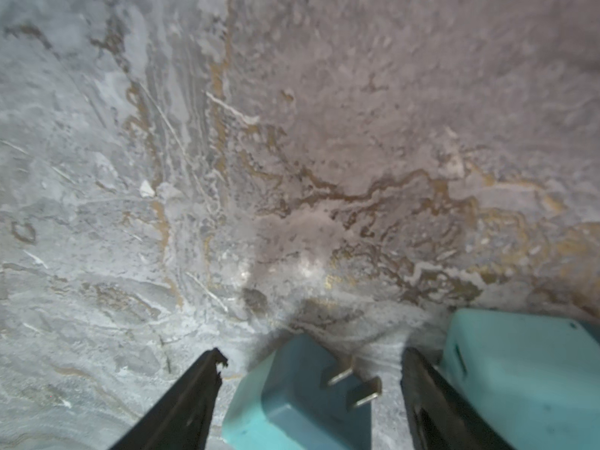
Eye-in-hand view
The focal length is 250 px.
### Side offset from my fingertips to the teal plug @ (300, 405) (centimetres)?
Left 0.5 centimetres

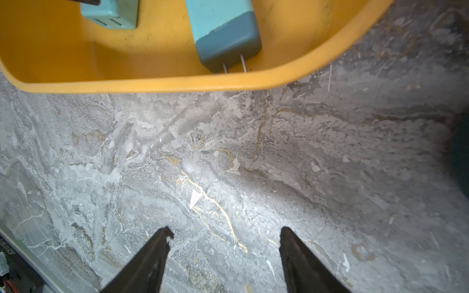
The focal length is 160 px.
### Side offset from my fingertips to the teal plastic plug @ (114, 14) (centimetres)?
Left 9.3 centimetres

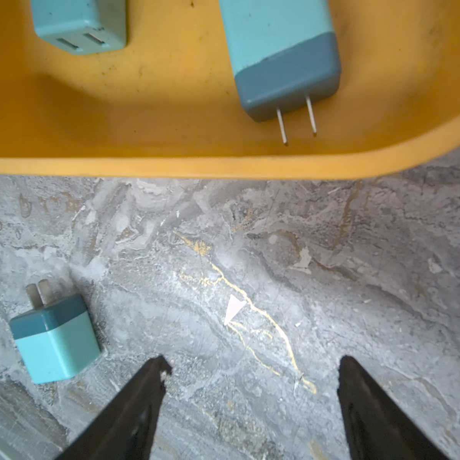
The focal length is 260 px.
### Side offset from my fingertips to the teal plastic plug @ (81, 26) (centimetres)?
Left 8.6 centimetres

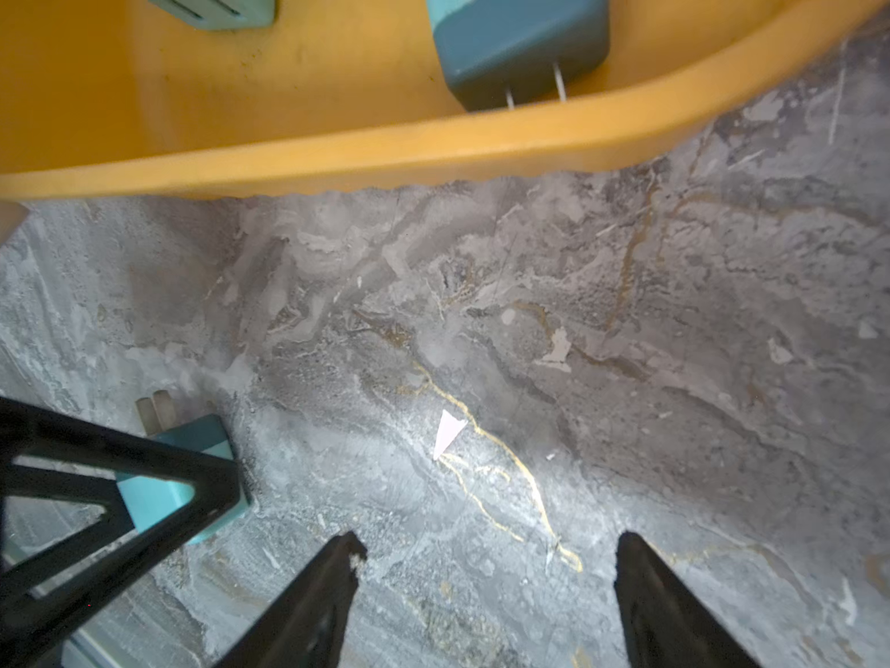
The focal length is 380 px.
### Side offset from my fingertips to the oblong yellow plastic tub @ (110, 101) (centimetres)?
Left 14.8 centimetres

